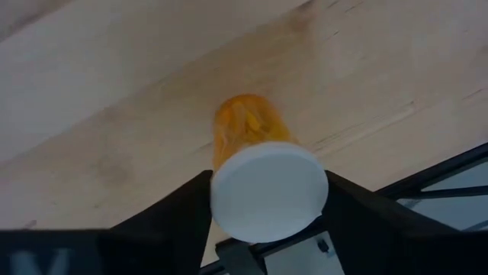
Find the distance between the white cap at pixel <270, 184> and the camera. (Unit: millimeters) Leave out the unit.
92
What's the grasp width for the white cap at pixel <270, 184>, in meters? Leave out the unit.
0.045
